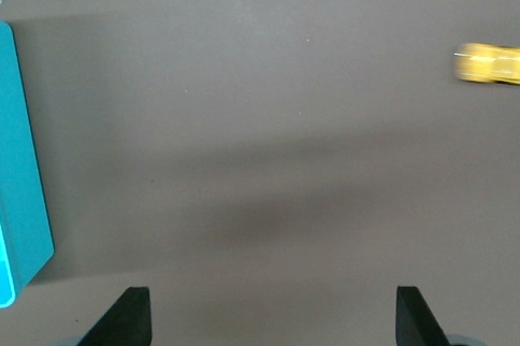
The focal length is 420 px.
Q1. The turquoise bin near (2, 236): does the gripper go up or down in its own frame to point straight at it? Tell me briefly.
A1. You'd move down.

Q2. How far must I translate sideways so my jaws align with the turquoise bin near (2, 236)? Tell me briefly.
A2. Estimate: 306 mm left.

